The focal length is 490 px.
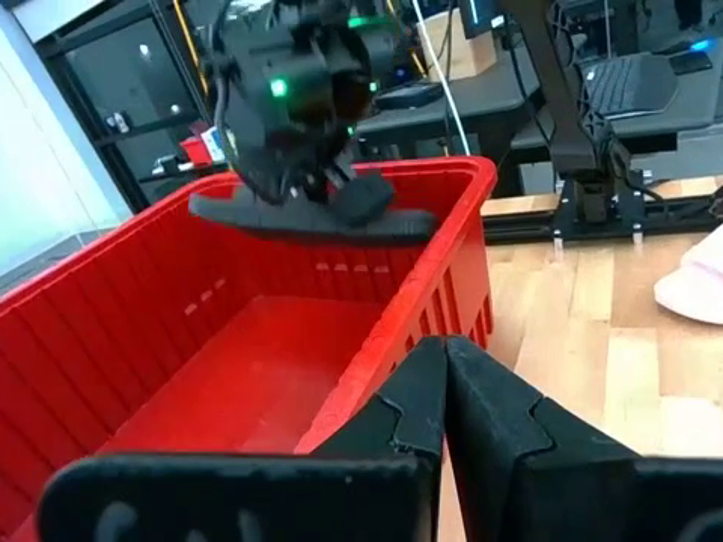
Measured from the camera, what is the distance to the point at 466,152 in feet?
3.460

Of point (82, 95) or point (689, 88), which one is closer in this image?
point (689, 88)

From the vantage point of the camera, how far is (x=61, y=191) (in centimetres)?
484.6

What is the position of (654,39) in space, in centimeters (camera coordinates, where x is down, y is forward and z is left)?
(-170.0, 340.9, -215.2)

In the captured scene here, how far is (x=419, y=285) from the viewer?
349 millimetres

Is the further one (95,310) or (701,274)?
(95,310)

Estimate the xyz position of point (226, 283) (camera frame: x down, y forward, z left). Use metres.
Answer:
(0.020, 0.767, 0.205)

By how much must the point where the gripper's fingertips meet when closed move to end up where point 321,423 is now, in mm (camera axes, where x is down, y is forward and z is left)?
(60, 147, 39)

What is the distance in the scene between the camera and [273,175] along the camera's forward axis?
403 mm

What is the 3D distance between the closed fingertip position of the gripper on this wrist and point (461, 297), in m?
0.375

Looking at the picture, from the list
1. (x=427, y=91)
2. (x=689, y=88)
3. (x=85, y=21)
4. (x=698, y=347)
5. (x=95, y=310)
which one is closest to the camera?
(x=698, y=347)

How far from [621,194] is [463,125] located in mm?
418

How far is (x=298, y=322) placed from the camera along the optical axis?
71.6cm

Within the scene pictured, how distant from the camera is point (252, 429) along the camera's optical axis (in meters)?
0.558

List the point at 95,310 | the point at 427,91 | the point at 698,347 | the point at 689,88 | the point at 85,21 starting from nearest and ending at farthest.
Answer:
the point at 698,347 → the point at 95,310 → the point at 689,88 → the point at 427,91 → the point at 85,21

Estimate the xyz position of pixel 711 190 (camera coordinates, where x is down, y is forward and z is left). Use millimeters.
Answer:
(-123, 698, -533)

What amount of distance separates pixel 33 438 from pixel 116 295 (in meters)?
0.172

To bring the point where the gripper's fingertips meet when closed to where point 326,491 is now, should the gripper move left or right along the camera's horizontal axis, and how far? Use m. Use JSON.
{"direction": "left", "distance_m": 0.021}

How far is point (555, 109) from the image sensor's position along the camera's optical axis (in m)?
0.598

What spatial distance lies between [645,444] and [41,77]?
5.694m

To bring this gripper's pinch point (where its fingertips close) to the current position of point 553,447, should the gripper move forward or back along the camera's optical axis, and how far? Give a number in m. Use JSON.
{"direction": "back", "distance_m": 0.051}

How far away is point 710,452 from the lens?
0.372 metres

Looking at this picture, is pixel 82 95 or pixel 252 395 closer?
pixel 252 395

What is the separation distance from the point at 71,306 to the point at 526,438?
23.87 inches

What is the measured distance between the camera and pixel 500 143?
103.5 cm

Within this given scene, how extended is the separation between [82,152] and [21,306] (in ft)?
17.229

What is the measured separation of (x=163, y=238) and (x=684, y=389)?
0.630 meters
